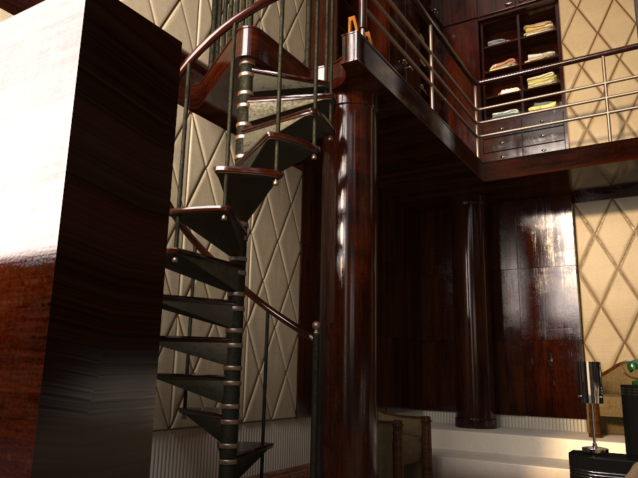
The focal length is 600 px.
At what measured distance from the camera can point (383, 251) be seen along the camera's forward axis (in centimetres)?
495

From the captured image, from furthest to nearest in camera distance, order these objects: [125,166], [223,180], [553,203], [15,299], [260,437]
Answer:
[553,203] → [260,437] → [223,180] → [125,166] → [15,299]

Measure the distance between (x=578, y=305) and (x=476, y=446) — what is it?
56.3 inches

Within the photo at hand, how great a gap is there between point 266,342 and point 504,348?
272 cm

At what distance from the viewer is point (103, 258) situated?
4.32 feet

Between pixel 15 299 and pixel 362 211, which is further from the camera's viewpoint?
pixel 362 211

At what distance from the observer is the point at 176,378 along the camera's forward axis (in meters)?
2.76

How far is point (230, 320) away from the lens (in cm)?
270

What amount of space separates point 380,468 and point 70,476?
2557 mm

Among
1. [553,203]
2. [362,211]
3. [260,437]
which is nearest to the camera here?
[362,211]

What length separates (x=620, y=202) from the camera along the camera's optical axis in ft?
16.2

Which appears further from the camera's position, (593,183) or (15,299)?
(593,183)

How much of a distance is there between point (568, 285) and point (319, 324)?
280 cm

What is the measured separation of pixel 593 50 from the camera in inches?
208

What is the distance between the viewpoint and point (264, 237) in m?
3.93

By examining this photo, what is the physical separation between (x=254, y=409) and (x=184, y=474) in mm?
650

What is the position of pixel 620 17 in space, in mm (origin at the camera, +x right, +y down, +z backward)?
(2616, -1924, -5217)

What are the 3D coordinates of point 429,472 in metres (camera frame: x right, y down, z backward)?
(0.70, 1.49, -3.78)

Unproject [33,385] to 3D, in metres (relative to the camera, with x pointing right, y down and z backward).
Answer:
(-0.57, 0.29, -1.17)

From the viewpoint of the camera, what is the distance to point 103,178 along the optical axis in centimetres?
134

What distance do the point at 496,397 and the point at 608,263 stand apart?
4.68 feet

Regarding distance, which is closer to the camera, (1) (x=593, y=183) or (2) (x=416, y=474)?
(2) (x=416, y=474)

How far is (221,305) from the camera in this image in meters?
2.68
